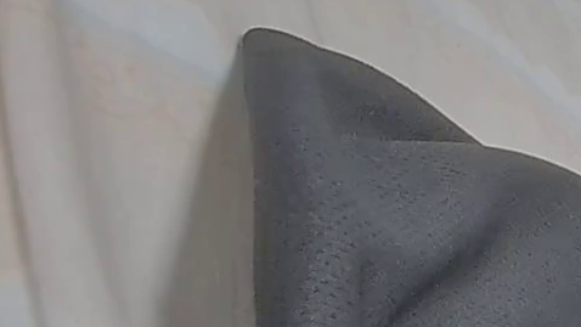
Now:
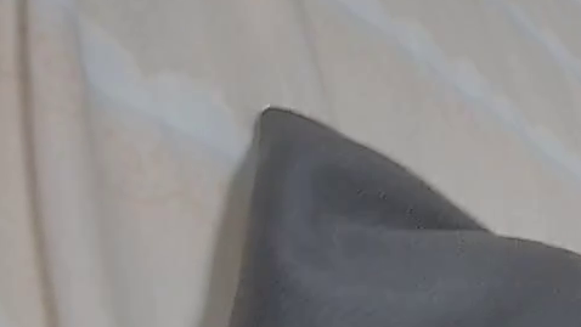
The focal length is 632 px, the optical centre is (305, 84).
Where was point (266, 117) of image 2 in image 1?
[251, 36]
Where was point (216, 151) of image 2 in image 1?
[197, 68]
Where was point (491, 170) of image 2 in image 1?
[489, 104]
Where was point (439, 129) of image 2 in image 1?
[434, 60]
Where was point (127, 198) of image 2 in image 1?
[100, 108]
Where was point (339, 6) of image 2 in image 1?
out of view
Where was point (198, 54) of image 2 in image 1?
out of view
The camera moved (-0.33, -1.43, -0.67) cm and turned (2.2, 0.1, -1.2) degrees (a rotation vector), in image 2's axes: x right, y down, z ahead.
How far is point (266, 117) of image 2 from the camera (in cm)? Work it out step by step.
Same point in image 1: (251, 36)
Lens distortion: small
Without the rotation = (251, 36) rotated by (-2.2, -0.1, 1.2) degrees = (251, 59)
Shift in y = 59 - 117 = -58 px
Pixels from centre = 59 - 84 = -25 px
Depth = (focal length * move down - pixels from centre * move ahead) / shift = (632 * (-1.43) - (-25) * (-0.67)) / (-58) = (-903.76 - 16.75) / (-58) = -920.51 / (-58) = 15.9 cm
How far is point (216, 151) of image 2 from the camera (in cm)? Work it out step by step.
Same point in image 1: (197, 68)
Lens distortion: small
Without the rotation = (197, 68) rotated by (-2.2, -0.1, 1.2) degrees = (196, 90)
Shift in y = 90 - 151 = -61 px
Pixels from centre = 90 - 84 = 6 px
Depth = (focal length * move down - pixels from centre * move ahead) / shift = (632 * (-1.43) - 6 * (-0.67)) / (-61) = (-903.76 - (-4.02)) / (-61) = -899.74 / (-61) = 14.7 cm
